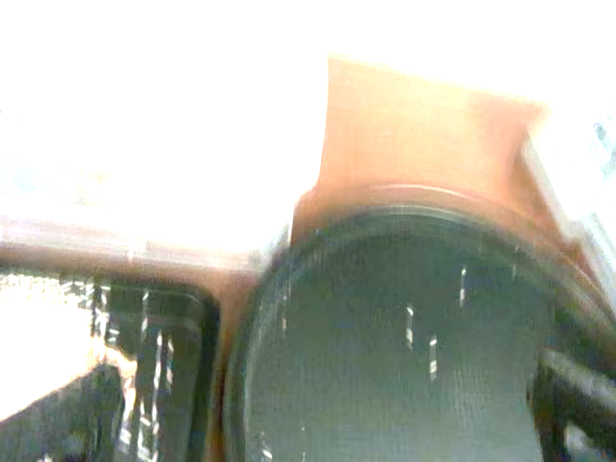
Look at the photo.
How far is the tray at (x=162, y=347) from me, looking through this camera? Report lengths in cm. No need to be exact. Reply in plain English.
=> In camera coordinates, the tray at (x=162, y=347) has a depth of 27cm.
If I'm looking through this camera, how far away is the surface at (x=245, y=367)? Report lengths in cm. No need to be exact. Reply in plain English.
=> The surface at (x=245, y=367) has a depth from the camera of 27cm.
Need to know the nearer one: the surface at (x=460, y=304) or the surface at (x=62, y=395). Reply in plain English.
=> Checking the surface at (x=460, y=304) against the surface at (x=62, y=395), the one with less depth is the surface at (x=62, y=395).
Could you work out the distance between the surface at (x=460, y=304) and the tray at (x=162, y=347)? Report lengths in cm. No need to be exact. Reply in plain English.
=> The distance separating the surface at (x=460, y=304) and the tray at (x=162, y=347) is roughly 24cm.
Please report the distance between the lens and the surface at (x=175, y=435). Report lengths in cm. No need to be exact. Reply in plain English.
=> The image puts the surface at (x=175, y=435) at a depth of 24cm.
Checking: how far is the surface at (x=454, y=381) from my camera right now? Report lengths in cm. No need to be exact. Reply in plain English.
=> The camera sees the surface at (x=454, y=381) at a depth of 31cm.
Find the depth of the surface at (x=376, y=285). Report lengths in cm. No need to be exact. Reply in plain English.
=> The distance from the camera to the surface at (x=376, y=285) is 34cm.
